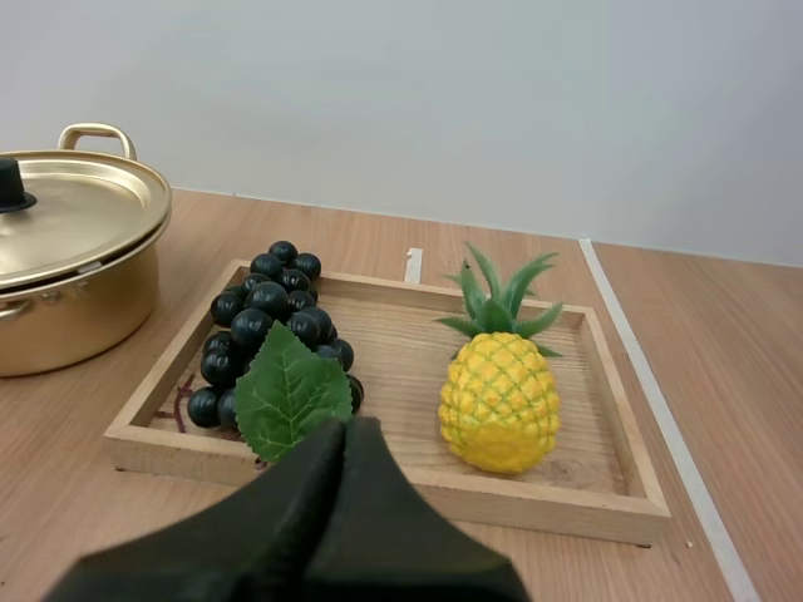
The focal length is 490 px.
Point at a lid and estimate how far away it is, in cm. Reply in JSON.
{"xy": [88, 206], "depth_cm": 29.0}
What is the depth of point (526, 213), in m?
0.47
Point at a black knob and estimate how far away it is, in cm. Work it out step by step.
Pixel: (15, 200)
Endpoints: (18, 163), (18, 210)
Size in the image = 210 - 163 = 47 px
True size ≈ 2.6 cm
Distance from the camera = focal length · true size / size in the image = 490 · 2.6 / 47 = 27.1 cm
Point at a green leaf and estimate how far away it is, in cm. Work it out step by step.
Pixel: (291, 389)
Endpoints: (256, 452), (320, 358)
Size in the image = √((320 - 256)² + (452 - 358)²) = 114 px
True size ≈ 5.0 cm
Distance from the camera = focal length · true size / size in the image = 490 · 5.0 / 114 = 21.5 cm
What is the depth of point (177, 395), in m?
0.26
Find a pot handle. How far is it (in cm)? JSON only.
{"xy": [79, 131], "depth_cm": 34.9}
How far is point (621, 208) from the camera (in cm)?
46.0
